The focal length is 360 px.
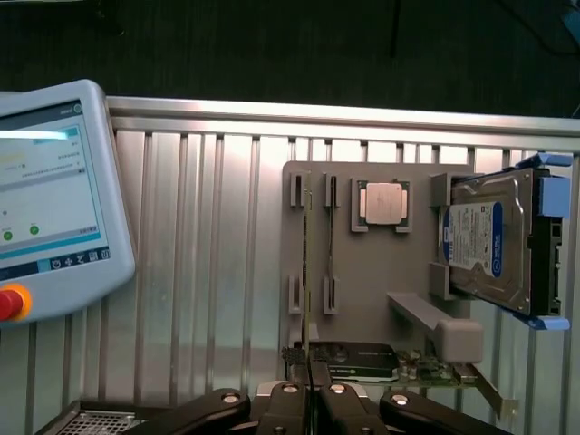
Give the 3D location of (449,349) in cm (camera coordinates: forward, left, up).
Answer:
(24.9, -11.3, -9.0)

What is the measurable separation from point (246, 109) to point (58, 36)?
124.7cm

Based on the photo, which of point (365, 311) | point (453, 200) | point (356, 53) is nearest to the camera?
point (453, 200)

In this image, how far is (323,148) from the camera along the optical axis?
1.297ft

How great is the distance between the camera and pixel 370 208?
1.222 feet

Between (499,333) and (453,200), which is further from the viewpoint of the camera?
(499,333)

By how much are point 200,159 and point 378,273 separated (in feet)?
0.76

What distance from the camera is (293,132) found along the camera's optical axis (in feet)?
1.29

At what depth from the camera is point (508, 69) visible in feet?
4.15

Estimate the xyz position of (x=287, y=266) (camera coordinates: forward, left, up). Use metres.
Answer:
(0.387, 0.002, -0.049)

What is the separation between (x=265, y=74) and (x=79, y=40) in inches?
26.16

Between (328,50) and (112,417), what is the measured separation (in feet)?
4.05

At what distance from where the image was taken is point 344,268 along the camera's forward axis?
1.263 feet

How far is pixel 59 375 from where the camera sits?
390 millimetres

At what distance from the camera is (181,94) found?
122.6 centimetres

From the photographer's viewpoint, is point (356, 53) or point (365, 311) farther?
point (356, 53)

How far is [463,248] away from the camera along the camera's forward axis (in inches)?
12.86
